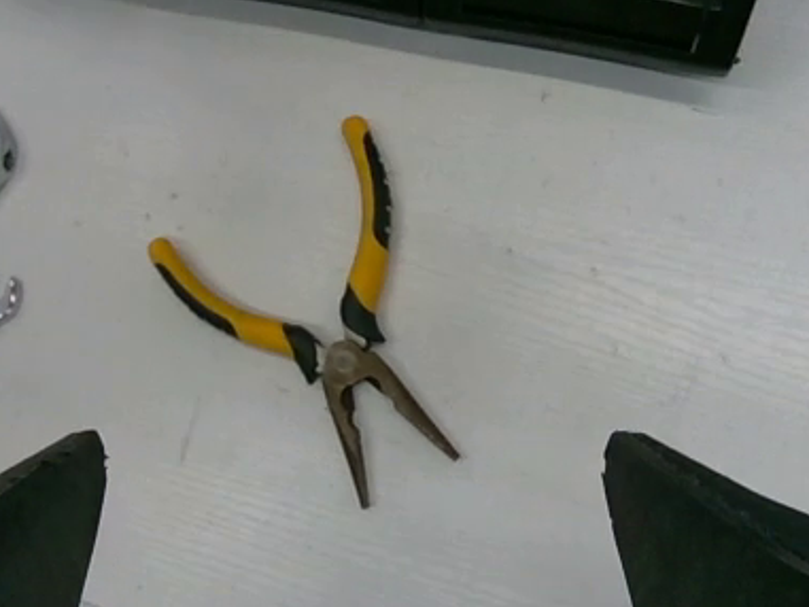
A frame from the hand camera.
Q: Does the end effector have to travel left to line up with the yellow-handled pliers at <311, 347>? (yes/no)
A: yes
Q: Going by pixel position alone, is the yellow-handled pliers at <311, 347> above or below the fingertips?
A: above
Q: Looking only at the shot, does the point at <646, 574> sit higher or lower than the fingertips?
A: lower
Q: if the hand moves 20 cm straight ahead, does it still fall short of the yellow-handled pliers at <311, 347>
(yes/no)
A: no
